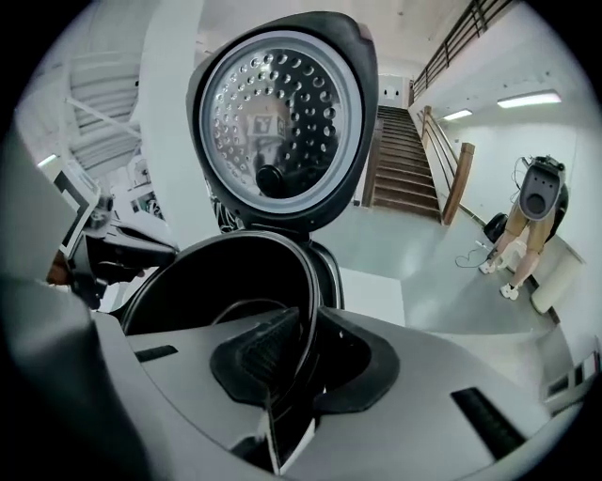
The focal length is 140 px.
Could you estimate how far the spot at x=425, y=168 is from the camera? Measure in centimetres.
Close to 221.8 centimetres.
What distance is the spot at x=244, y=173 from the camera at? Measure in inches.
The spot at x=244, y=173 sits about 7.6 inches away.
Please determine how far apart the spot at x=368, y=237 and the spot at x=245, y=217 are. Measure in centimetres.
Roughly 163.2 centimetres in a straight line.
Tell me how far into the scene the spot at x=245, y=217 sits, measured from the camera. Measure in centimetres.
That's 22.8 centimetres.
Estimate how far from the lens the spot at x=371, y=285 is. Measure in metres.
The depth is 0.368 metres.
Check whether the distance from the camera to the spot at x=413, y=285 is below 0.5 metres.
nope
